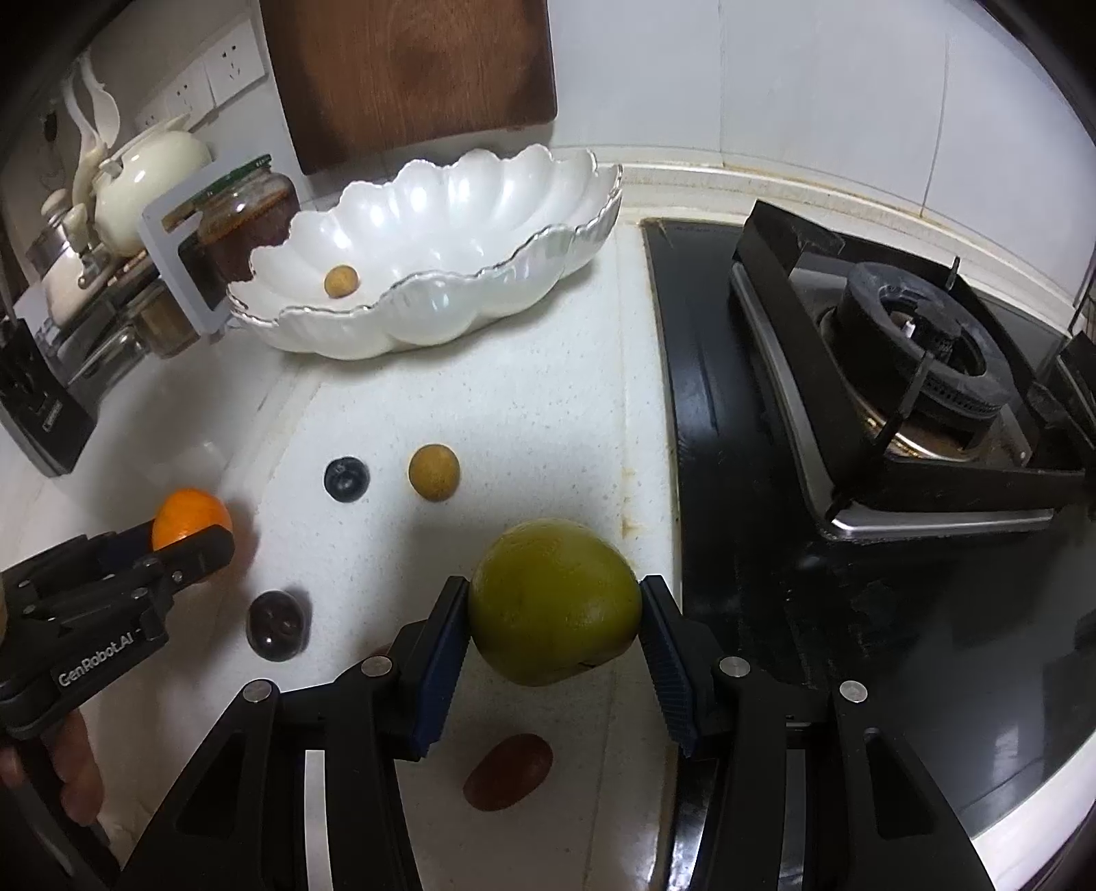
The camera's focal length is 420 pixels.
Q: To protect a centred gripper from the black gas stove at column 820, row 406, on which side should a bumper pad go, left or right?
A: right
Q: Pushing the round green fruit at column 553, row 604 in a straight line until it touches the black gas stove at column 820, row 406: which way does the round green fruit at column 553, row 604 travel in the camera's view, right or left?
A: right
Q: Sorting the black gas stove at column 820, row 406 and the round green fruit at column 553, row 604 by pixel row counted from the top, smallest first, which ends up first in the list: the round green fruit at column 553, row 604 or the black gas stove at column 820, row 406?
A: the black gas stove
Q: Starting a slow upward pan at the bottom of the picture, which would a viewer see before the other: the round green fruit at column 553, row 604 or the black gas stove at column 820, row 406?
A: the round green fruit
